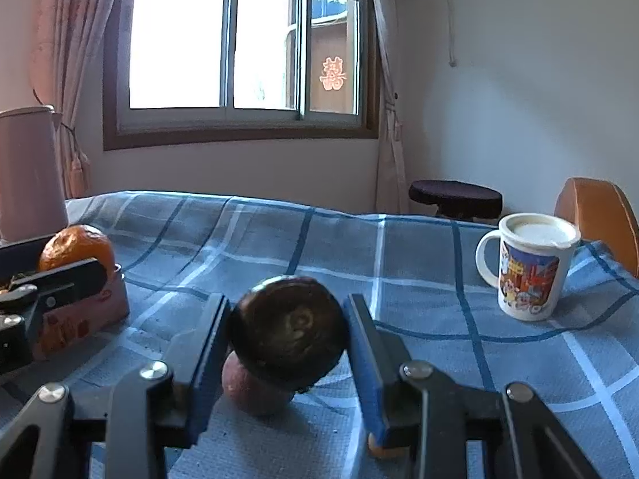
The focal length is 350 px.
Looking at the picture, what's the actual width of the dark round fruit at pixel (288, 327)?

It measures about 1.5 in.

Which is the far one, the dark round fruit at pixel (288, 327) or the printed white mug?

The printed white mug is more distant.

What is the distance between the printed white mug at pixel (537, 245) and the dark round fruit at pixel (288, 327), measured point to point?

About 11.6 in.

